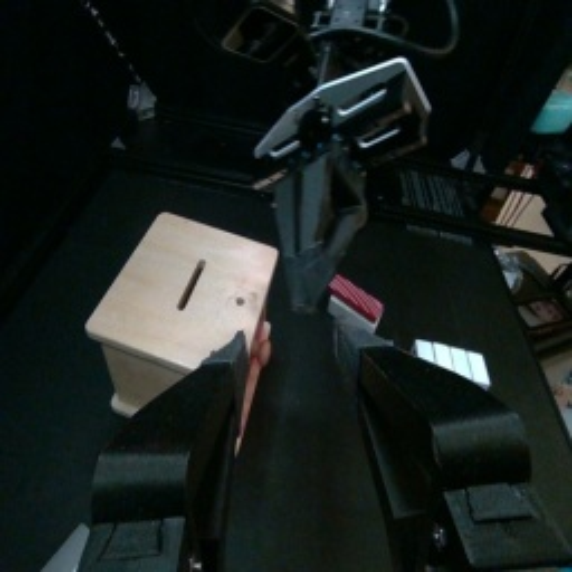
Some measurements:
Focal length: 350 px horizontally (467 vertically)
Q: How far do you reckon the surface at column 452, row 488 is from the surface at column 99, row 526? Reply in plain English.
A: distance from the surface at column 452, row 488 to the surface at column 99, row 526 is roughly 71 millimetres
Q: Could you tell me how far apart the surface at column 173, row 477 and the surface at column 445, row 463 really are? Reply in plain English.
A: The Euclidean distance from the surface at column 173, row 477 to the surface at column 445, row 463 measures 55 millimetres.
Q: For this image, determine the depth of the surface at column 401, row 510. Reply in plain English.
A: The z-distance from the camera to the surface at column 401, row 510 is 101 millimetres.
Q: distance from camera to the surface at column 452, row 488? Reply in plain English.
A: Measured from the camera, the surface at column 452, row 488 is 71 millimetres away.
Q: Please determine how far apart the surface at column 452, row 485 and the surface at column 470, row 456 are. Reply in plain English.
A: The direct distance between the surface at column 452, row 485 and the surface at column 470, row 456 works out to 6 millimetres.
